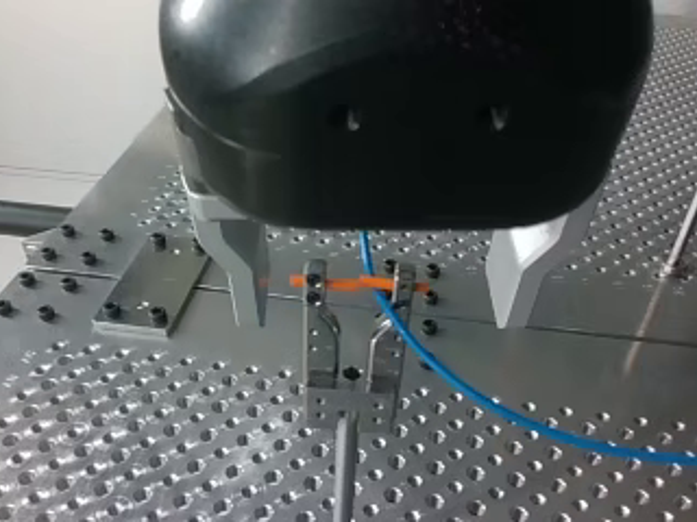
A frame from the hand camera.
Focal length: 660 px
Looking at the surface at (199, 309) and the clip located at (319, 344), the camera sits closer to the clip located at (319, 344).
